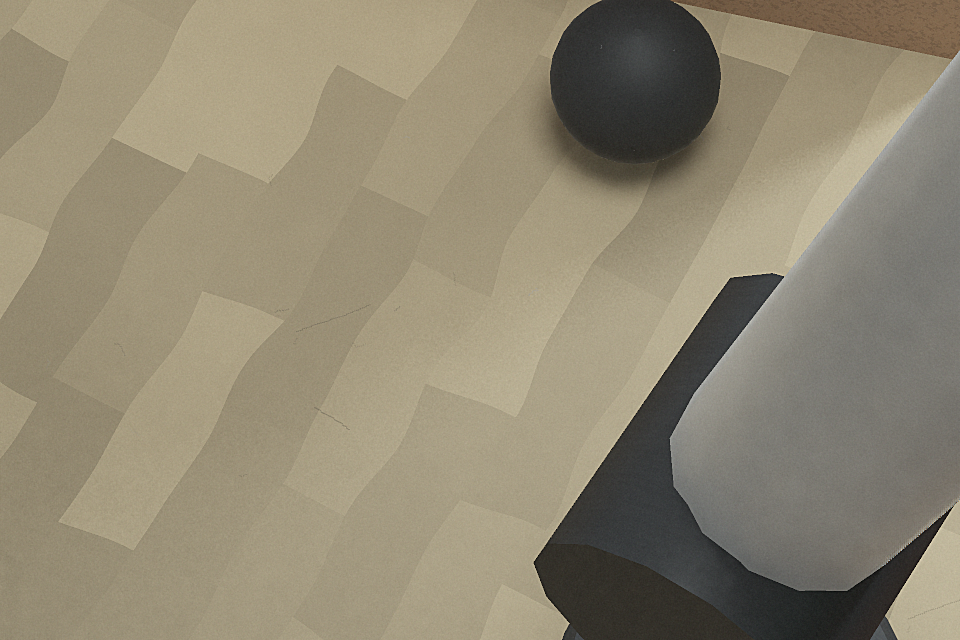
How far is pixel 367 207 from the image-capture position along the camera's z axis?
1.03 meters

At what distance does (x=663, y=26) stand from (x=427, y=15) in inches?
4.19

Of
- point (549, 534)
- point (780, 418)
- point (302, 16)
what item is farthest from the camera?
point (302, 16)

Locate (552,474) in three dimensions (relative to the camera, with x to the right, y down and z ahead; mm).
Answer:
(24, 50, 983)

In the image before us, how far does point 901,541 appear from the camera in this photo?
2.317 ft

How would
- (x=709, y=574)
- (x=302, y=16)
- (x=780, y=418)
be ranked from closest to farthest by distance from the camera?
(x=780, y=418) < (x=709, y=574) < (x=302, y=16)

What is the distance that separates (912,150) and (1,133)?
53.5cm

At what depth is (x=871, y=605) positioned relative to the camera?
760 mm

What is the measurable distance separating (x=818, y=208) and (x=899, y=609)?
0.15m

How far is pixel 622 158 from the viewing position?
1.01 m

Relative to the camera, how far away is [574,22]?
1009mm

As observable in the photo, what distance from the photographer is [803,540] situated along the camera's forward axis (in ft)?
2.32

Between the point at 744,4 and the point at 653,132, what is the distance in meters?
0.08

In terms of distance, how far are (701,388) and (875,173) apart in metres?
0.16

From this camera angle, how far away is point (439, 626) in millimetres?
960

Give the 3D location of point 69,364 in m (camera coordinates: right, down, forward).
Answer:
(-0.137, 0.015, 1.005)

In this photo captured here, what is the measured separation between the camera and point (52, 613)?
965 millimetres

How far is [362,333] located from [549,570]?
0.24 m

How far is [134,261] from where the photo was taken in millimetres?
1022

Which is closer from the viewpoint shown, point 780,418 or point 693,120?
point 780,418

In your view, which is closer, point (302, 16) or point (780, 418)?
point (780, 418)

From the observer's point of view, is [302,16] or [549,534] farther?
[302,16]

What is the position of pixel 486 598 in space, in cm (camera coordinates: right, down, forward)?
(0.2, 8.9, 96.4)
